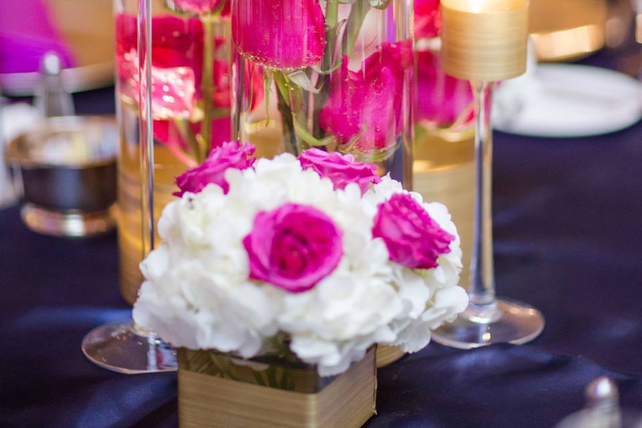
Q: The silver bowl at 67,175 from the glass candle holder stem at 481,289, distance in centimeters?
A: 36.1 cm.
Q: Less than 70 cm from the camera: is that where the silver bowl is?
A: No.
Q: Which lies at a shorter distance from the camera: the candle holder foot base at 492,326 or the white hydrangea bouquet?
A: The white hydrangea bouquet.
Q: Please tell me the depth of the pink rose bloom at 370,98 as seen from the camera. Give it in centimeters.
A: 99.5 cm.
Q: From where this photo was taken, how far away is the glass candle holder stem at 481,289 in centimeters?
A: 111.1 cm.
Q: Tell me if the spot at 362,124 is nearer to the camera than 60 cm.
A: No.
